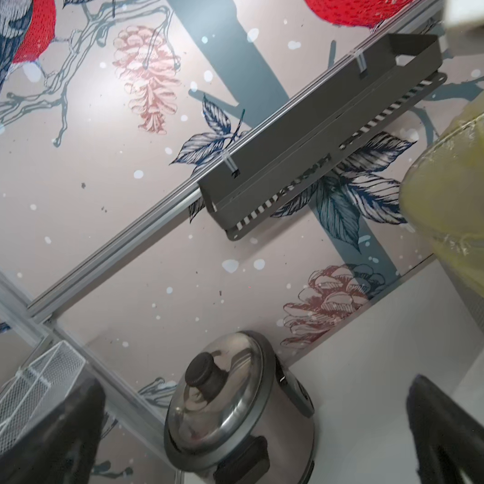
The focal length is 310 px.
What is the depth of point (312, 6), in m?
0.55
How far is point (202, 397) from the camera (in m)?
0.45
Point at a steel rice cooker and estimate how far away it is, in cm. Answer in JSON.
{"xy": [240, 425], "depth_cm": 40.0}
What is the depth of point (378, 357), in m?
0.56
